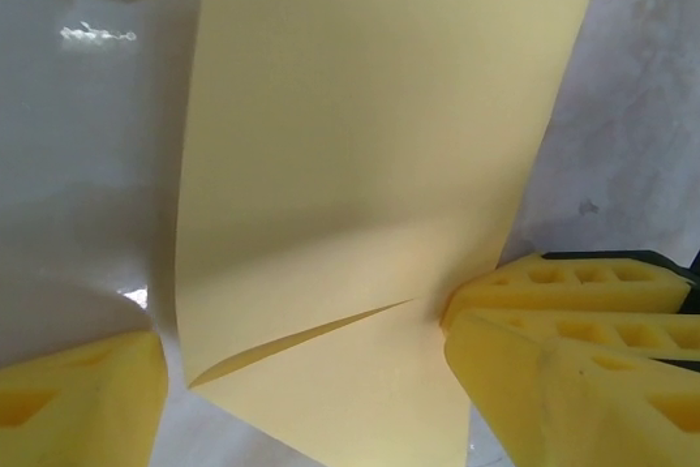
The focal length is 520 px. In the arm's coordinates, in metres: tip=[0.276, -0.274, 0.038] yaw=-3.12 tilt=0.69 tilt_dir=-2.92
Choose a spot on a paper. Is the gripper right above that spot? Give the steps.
Paper: at (395, 1)
Where the gripper would land: (286, 305)
Gap right in the picture ~ 0.027 m
Gap up in the picture ~ 0.062 m
Picture right, in the arm's axes = (cos(yaw), sin(yaw)) = (cos(-3.12), sin(-3.12)) = (-1.000, -0.022)
Picture up, in the arm's axes = (-sin(yaw), cos(yaw)) = (0.022, -1.000)
Move = gap right * picture right + gap up * picture up = 0.027 * (-1.000, -0.022) + 0.062 * (0.022, -1.000) = (-0.026, -0.063) m
New position = tip + move = (0.276, -0.274) + (-0.026, -0.063) = (0.250, -0.337) m
Distance to move = sqrt((-0.026)**2 + (-0.063)**2) = 0.068 m
Lined up (within 0.02 m)? 0.068 >= 0.02, so no
